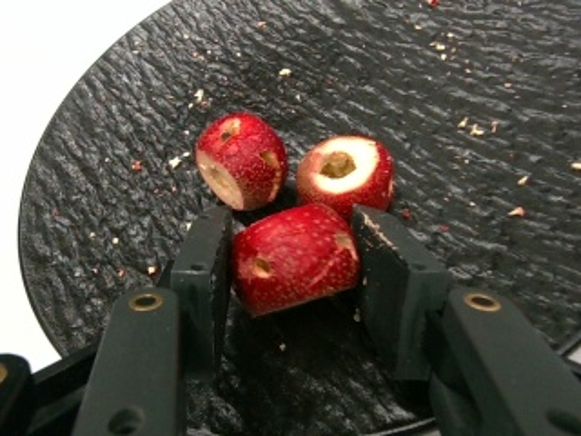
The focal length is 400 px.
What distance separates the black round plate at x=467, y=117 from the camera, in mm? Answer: 131mm
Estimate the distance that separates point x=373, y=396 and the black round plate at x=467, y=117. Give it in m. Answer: 0.095m
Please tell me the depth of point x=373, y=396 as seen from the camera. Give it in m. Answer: 0.077m
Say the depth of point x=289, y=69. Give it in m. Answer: 0.166m
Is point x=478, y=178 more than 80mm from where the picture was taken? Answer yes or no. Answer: yes
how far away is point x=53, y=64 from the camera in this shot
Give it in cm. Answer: 23.9cm
